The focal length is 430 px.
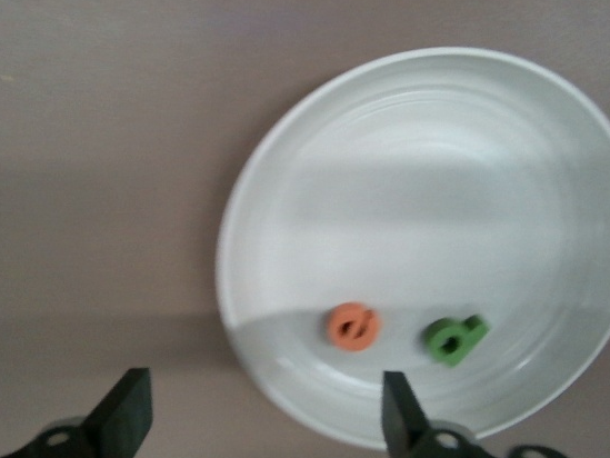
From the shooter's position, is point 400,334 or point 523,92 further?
point 400,334

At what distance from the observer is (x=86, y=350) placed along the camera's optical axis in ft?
0.746

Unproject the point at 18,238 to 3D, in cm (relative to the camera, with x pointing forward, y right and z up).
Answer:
(20.8, -14.2, -0.5)

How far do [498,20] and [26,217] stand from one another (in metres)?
0.242

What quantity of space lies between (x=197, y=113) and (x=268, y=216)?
2.27 inches

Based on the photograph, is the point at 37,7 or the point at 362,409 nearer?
the point at 37,7

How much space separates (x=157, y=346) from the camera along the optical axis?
0.752ft

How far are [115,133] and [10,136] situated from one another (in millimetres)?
48

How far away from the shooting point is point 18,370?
0.228 m

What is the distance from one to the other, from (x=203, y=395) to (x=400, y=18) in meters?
0.217

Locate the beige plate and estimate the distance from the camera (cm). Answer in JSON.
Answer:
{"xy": [563, 105], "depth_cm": 18.8}

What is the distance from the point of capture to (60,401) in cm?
23.5

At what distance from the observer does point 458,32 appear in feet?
0.643

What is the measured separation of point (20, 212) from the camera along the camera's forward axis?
20.5 cm

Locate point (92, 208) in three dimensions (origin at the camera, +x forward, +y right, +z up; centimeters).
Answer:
(20.7, -10.3, 1.0)

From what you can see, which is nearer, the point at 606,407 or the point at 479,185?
the point at 479,185

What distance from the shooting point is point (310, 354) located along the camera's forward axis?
227 millimetres

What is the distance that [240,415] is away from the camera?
24.4 centimetres
